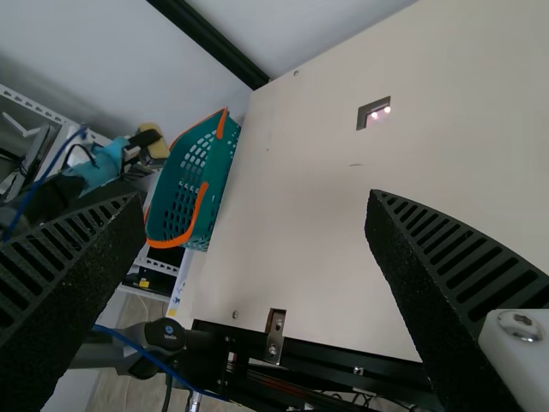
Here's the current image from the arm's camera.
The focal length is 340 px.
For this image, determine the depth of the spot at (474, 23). Approximately 50.0 cm.
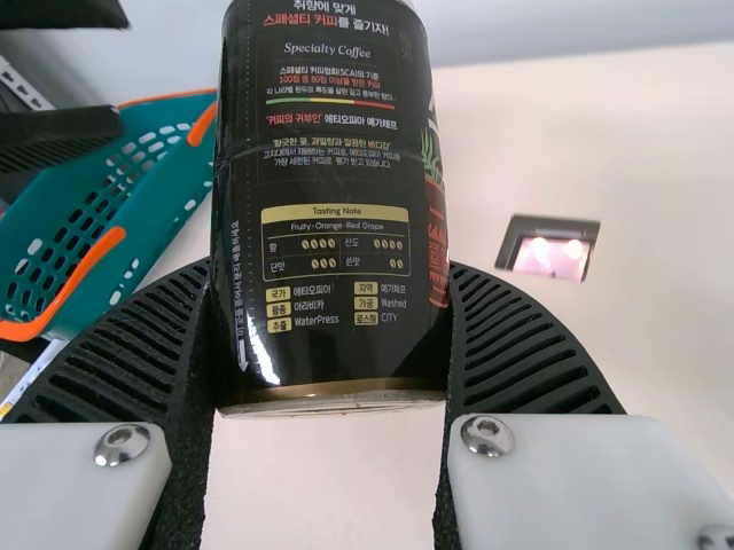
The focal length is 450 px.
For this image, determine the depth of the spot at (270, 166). Approximately 9.7 cm.
